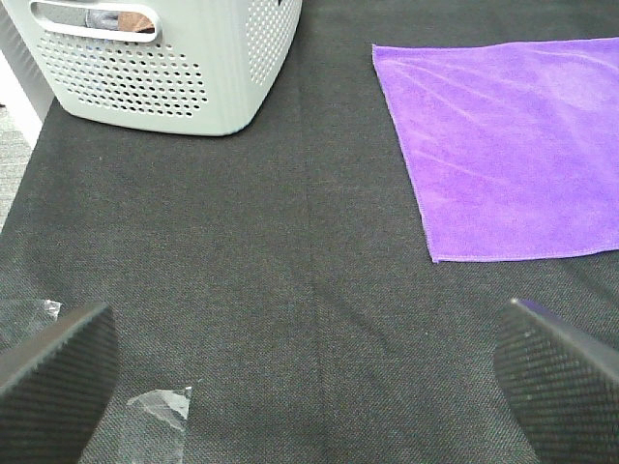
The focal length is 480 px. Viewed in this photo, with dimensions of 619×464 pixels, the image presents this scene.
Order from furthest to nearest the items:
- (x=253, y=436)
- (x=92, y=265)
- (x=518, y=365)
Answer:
(x=92, y=265) > (x=253, y=436) > (x=518, y=365)

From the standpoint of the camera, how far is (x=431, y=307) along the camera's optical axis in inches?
15.49

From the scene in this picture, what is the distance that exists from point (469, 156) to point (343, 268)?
0.192m

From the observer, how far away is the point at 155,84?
47.1 cm

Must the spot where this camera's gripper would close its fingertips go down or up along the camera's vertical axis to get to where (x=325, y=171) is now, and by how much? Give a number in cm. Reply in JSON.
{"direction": "up", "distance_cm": 7.2}

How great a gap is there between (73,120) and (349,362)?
1.363ft

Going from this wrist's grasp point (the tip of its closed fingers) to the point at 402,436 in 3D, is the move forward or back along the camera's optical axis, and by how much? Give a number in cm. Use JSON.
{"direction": "forward", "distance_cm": 21.3}

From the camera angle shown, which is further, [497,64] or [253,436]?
[497,64]

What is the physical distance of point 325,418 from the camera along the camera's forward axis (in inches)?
13.50

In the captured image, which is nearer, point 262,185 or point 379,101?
point 262,185

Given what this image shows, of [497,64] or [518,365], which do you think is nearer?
[518,365]

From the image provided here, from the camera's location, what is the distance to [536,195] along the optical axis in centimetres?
46.4

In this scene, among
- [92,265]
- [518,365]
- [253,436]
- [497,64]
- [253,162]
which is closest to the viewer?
[518,365]

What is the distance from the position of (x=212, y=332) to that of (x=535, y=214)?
12.28 inches

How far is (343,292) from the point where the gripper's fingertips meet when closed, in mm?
288

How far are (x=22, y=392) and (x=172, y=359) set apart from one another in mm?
307

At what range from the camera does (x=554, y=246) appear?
0.428m

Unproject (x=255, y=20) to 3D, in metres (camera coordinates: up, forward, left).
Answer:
(0.187, 0.472, 0.051)

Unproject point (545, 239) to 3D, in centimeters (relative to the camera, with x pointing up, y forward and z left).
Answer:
(-2.6, 43.2, -21.4)

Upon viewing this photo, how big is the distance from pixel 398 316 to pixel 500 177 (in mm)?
191

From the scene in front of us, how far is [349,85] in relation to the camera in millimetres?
579

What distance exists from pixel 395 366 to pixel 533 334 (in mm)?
276

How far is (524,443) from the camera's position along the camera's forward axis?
1.080 ft

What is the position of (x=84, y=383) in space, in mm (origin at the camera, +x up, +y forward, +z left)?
(-37, 104, 48)

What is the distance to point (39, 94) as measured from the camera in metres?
0.567

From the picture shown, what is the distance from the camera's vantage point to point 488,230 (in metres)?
0.440

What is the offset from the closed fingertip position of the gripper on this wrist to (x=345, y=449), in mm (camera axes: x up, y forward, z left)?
(-132, 209, -26)
